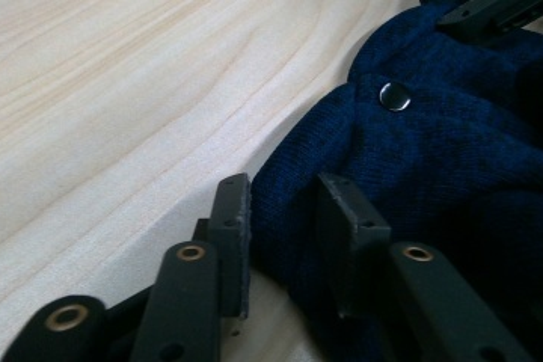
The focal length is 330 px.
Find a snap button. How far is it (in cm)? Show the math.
Pixel: (394, 95)
Opposite edges: (379, 96), (411, 96)
Size in pixels = 411 - 379 = 32 px
Real size ~ 1.1 cm
Distance from the camera = focal length * real size / size in pixels = 330 * 1.1 / 32 = 11.3 cm
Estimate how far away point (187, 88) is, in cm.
13.3
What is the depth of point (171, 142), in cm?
12.2
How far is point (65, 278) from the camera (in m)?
0.098
